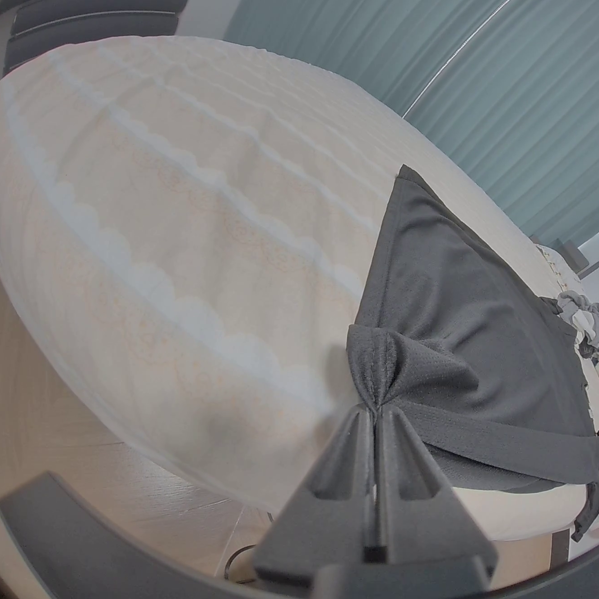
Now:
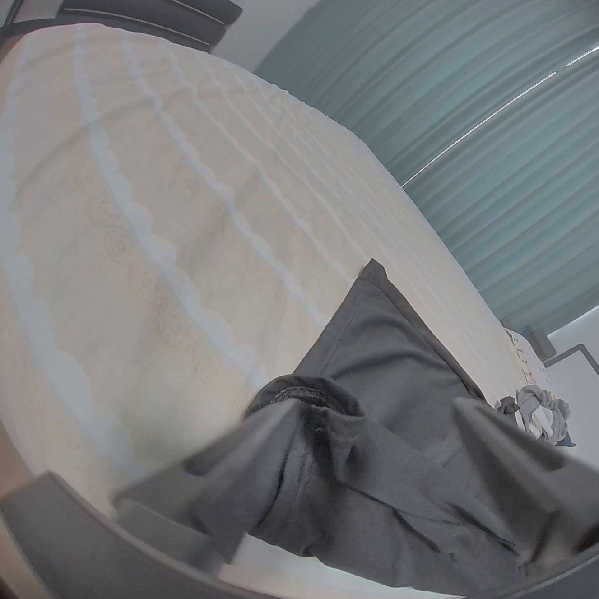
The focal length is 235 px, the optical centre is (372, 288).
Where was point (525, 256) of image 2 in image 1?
[543, 167]
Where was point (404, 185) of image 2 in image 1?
[404, 116]
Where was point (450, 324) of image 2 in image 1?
[479, 232]
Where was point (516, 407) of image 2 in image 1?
[559, 310]
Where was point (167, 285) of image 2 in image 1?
[225, 199]
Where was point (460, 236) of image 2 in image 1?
[472, 157]
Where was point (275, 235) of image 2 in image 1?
[303, 159]
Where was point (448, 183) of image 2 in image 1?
[450, 105]
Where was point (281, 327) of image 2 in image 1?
[331, 225]
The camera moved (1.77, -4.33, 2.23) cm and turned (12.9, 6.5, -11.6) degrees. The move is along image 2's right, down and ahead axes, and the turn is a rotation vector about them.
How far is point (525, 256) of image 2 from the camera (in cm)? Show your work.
Same point in image 1: (543, 167)
Lens distortion: too large to triangulate
Depth ≈ 157.2 cm
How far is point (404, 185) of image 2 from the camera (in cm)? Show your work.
Same point in image 1: (404, 116)
Lens distortion: too large to triangulate
Depth ≈ 161.2 cm
